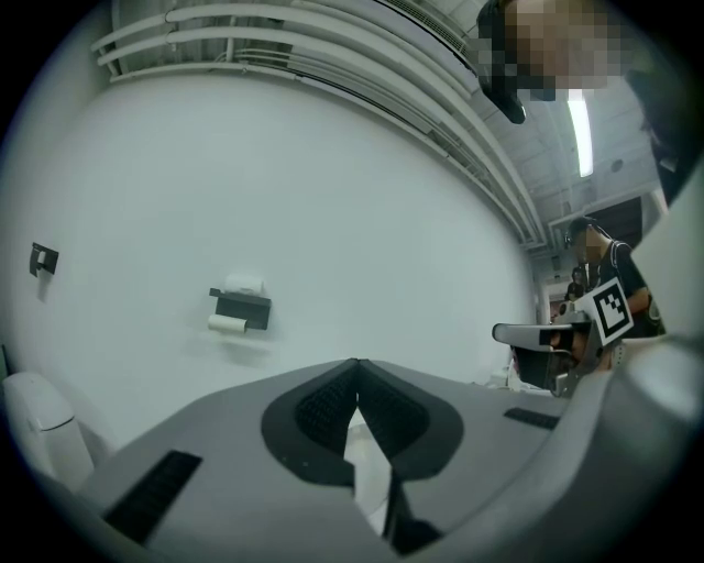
Need the farther of the point at column 458, row 147 and the bare wall at column 330, row 198 from the camera.
the point at column 458, row 147
Which is farther from the spot the photo was taken from, the paper holder at column 241, row 309 or the point at column 310, row 167?
the point at column 310, row 167
For my depth test, please say which of the point at column 310, row 153 and the point at column 490, row 255 is the farther object.
the point at column 490, row 255
Work out how far the point at column 396, row 301 is from the camera's viewpoint. I need it in centimetres.
72.3 centimetres
How far off is the point at column 338, row 238 from whoever took this picture? I need it in centimetres.
64.9 centimetres
How far away from the viewer does the point at column 232, row 276 sit? I need it in centimetres.
43.0 centimetres
